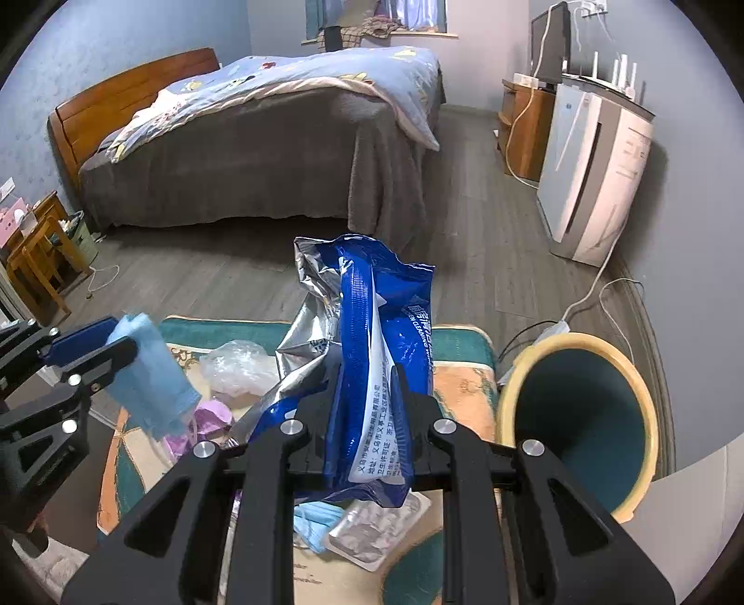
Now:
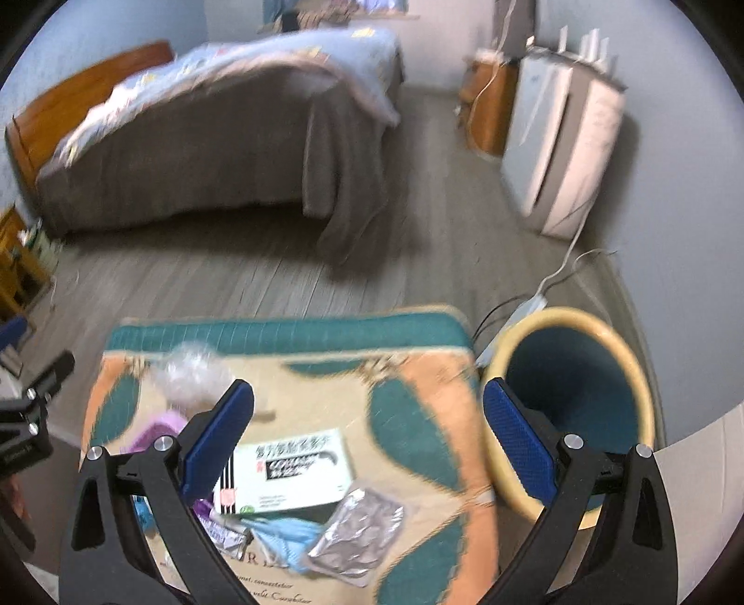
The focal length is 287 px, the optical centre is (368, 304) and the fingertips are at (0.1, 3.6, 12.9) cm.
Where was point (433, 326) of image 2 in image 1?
[461, 344]
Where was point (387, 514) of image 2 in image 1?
[404, 505]
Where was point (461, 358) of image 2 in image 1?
[483, 373]
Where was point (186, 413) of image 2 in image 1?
[229, 402]
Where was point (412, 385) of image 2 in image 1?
[437, 394]
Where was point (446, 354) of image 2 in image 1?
[469, 368]
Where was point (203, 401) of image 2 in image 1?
[248, 393]
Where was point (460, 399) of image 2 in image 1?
[479, 409]
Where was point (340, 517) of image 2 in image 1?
[362, 502]
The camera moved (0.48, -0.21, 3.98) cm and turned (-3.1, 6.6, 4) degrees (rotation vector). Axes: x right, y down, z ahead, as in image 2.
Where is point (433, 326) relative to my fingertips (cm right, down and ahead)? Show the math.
Same point in image 1: (461, 344)
Lens distortion: small
With the camera's turn undone = (461, 344) rotated by (3.1, -6.6, -4) degrees = (427, 322)
Shift in x = 427 - 433 = -6 px, too small to triangulate
Estimated depth: about 31.9 cm
Right of the camera: about 7.4 cm
Down from the camera: about 2.5 cm
From the fingertips = (right, down, depth) - fingertips = (7.4, 2.5, 31.9) - (0.1, 3.6, 12.9) = (7.3, -1.1, 19.0) cm
Would closing now pinch that exact spot? no
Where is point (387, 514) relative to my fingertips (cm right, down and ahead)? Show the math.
Same point in image 1: (404, 505)
Lens distortion: too large to triangulate
Estimated depth: about 18.9 cm
Right of the camera: about 1.5 cm
Down from the camera: about 17.3 cm
From the fingertips = (right, down, depth) - fingertips = (1.5, 17.3, 18.9) - (0.1, 3.6, 12.9) = (1.4, 13.7, 6.0) cm
Would closing now pinch that exact spot? no
